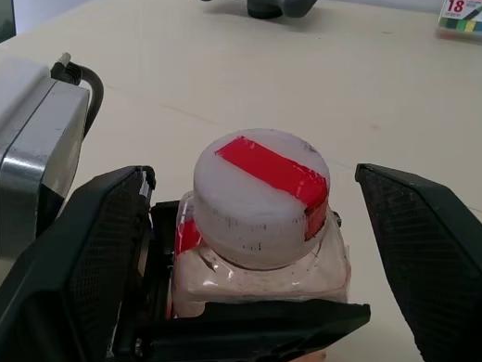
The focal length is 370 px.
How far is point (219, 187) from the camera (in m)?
0.086
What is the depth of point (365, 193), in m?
0.092
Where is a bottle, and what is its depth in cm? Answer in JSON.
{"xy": [260, 227], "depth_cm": 8.1}
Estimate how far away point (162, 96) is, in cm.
44.8
